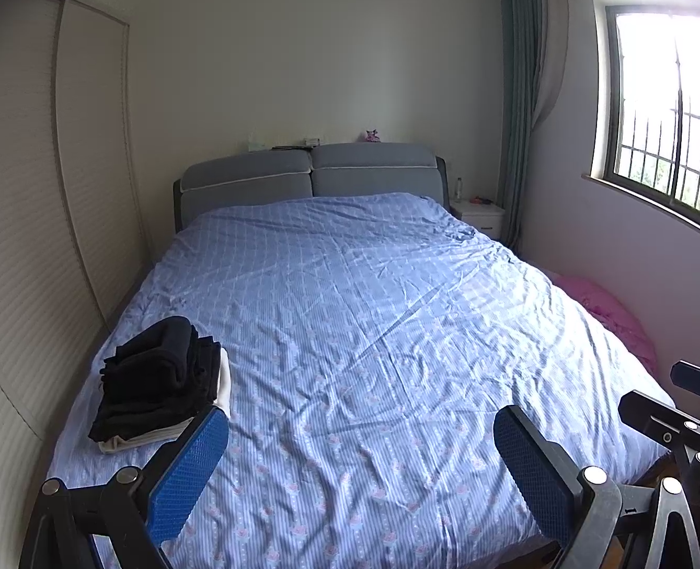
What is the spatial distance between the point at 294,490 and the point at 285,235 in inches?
50.12

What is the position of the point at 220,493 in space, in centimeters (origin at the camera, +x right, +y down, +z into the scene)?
(-24.7, 38.1, 46.9)

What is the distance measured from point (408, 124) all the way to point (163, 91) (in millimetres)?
1929

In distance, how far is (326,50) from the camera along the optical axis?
1931 millimetres

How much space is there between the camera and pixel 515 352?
0.78m

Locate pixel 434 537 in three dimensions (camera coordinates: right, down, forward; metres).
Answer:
(0.145, 0.434, 0.414)

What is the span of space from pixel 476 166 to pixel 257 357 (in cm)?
249.3

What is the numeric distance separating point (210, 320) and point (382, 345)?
1.789 ft

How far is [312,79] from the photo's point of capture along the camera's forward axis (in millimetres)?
2020

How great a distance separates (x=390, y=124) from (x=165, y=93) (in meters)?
1.77

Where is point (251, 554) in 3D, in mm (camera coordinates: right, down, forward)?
(-170, 436, 370)

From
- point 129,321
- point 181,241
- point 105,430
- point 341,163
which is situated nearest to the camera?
point 105,430

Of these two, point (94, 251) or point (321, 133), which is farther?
point (321, 133)

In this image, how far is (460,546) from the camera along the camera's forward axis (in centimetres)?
40.3

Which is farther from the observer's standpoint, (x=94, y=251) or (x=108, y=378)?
(x=94, y=251)

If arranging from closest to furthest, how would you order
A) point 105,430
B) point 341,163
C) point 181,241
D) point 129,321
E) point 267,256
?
point 105,430
point 129,321
point 267,256
point 181,241
point 341,163

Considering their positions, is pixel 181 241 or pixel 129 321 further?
pixel 181 241

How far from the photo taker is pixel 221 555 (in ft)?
1.18

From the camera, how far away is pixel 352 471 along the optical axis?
1.692 feet

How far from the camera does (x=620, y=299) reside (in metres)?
1.42

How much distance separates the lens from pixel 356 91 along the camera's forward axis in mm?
2114

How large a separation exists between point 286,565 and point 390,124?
2.59m

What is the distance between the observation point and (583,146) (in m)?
1.56
